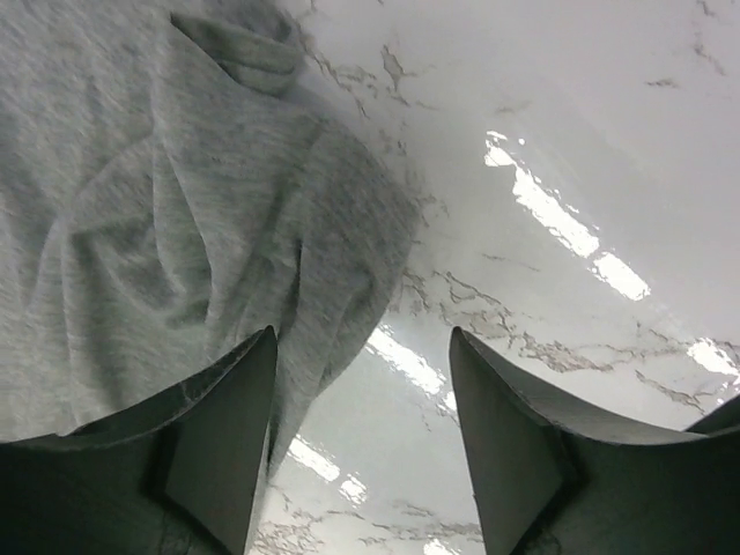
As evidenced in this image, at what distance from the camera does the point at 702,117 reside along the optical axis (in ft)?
0.45

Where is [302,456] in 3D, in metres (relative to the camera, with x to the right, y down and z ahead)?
(-0.029, 0.079, 0.200)

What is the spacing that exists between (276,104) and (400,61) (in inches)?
1.67

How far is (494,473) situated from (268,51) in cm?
14.0

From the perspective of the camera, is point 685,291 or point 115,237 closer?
point 685,291

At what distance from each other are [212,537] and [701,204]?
16.8 cm

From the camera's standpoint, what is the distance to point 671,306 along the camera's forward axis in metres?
0.16

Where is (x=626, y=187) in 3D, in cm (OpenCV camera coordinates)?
(8.5, -3.0, 14.7)

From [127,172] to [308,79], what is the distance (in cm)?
7.8

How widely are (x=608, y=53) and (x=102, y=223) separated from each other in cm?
19.0

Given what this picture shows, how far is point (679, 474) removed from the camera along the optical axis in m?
0.04

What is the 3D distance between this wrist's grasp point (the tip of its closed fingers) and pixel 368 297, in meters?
0.02

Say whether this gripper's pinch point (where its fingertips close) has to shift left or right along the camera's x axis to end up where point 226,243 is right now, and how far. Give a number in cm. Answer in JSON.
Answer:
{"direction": "left", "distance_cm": 4.5}

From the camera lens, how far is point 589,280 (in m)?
0.16

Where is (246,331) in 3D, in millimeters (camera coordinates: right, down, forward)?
(-44, 19, 164)

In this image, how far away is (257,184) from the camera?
5.81 inches

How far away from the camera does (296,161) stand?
0.483 ft

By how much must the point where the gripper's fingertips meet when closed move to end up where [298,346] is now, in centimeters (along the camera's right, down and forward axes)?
(-2.3, 0.4, 1.7)

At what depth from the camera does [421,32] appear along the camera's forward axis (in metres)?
0.14

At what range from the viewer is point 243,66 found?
14.5cm

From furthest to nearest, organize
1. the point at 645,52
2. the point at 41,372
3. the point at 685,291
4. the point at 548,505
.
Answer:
the point at 41,372, the point at 685,291, the point at 645,52, the point at 548,505

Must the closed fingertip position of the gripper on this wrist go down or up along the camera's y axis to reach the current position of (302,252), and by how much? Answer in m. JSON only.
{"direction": "up", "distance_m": 0.030}

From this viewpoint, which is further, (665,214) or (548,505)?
(665,214)

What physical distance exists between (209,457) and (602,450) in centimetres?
6.8

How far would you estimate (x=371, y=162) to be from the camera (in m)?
0.15

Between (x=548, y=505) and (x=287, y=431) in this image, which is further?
(x=287, y=431)

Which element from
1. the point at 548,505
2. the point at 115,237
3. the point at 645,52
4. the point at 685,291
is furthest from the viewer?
the point at 115,237
